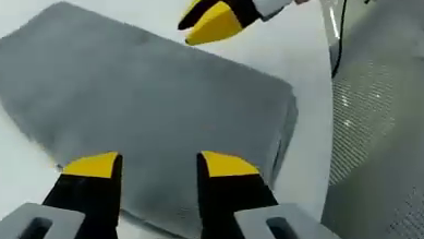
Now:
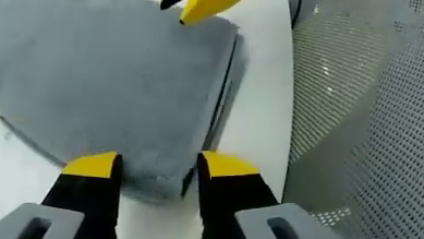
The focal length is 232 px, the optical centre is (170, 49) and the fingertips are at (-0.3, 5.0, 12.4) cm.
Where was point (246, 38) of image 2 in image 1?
[297, 98]
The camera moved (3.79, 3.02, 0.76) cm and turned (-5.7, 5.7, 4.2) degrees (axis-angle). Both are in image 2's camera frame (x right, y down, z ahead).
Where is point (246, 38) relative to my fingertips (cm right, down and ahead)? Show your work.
Match in image 1: (297, 98)
Lens distortion: too large to triangulate
Estimated depth ≈ 24.3 cm
Right of the camera ≈ 8.4 cm
Down from the camera ≈ -1.2 cm
Offset = (right, down, depth) - fingertips = (8.4, -1.2, 24.3) - (-0.3, 5.0, 12.4) = (8.7, -6.2, 11.9) cm
Between the fingers? no
